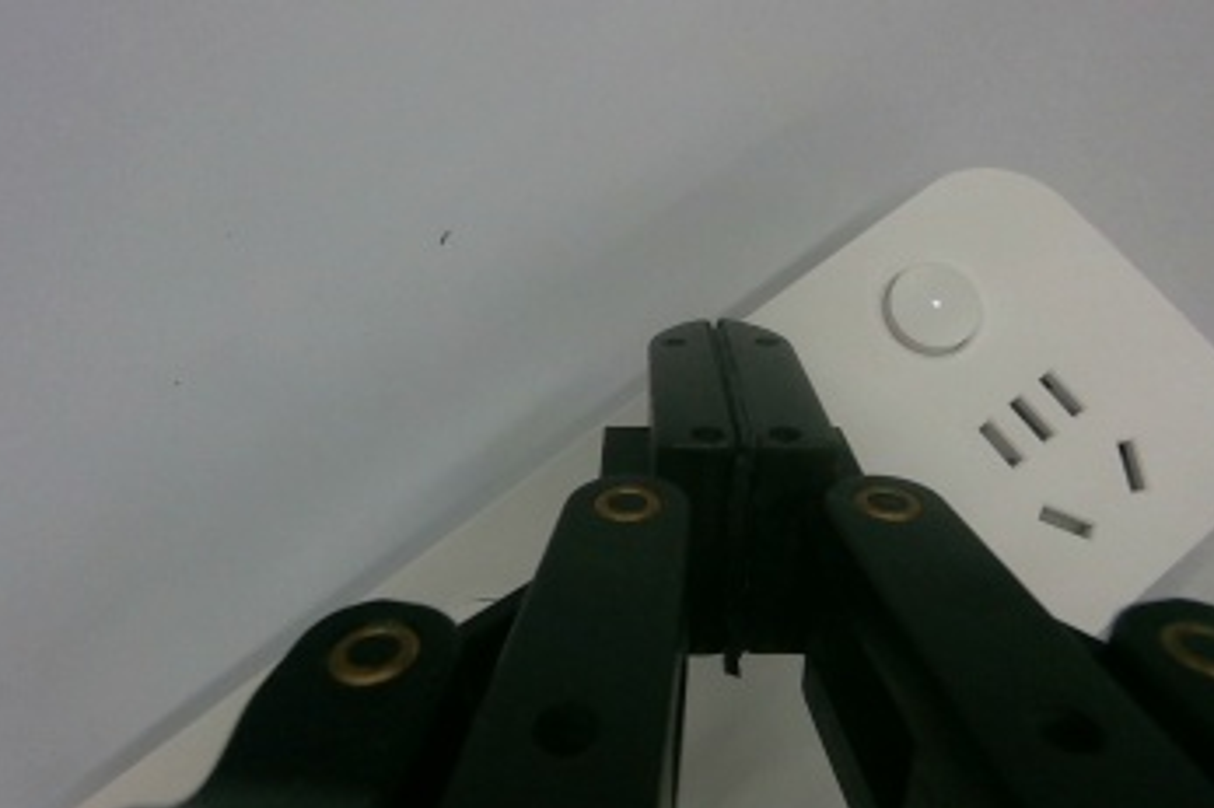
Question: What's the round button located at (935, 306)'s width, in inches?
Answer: 0.6 in

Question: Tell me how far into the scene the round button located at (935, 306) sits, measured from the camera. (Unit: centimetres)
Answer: 11.7 cm

